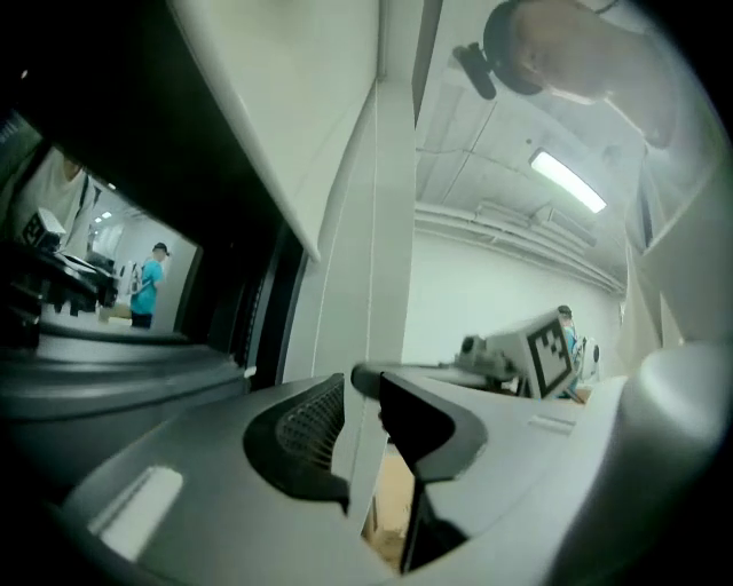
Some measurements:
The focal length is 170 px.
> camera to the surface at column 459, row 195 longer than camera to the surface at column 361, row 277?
Yes
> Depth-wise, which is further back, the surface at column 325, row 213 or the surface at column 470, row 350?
The surface at column 325, row 213
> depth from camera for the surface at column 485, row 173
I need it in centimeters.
143.4 cm
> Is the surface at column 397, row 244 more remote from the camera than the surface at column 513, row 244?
No
